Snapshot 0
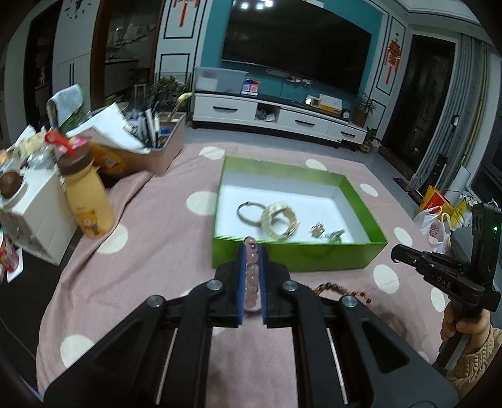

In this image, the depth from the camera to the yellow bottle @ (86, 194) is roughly 20 cm.
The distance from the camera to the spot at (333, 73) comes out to 173 cm.
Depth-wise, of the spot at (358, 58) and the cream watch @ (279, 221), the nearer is the cream watch @ (279, 221).
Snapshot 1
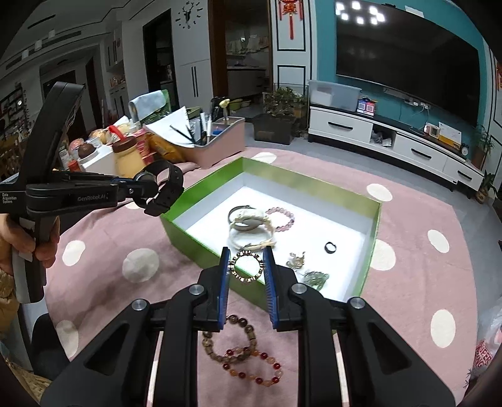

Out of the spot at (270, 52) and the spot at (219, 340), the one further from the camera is the spot at (270, 52).
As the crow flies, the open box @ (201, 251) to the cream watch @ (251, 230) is 12 cm.
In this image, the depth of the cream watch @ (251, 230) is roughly 32 cm.
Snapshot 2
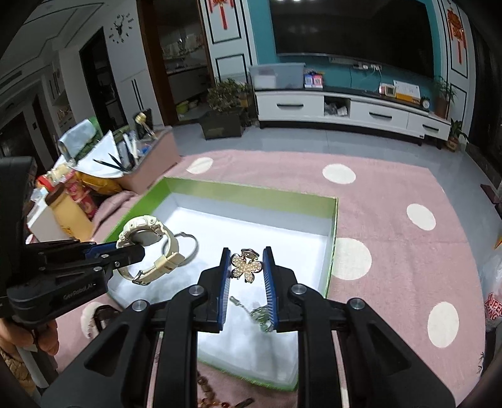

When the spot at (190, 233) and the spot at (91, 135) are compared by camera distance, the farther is the spot at (91, 135).
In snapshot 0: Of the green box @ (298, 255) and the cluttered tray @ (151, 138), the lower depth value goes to the green box.
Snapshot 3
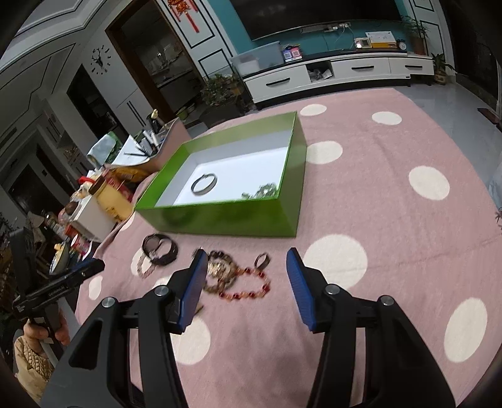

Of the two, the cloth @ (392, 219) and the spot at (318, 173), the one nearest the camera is the cloth @ (392, 219).
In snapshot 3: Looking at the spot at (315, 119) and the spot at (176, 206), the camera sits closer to the spot at (176, 206).
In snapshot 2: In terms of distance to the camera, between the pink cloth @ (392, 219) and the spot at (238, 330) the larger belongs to the pink cloth @ (392, 219).
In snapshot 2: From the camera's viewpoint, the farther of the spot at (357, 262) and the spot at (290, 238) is the spot at (290, 238).
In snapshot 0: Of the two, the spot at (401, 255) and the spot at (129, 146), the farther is the spot at (129, 146).
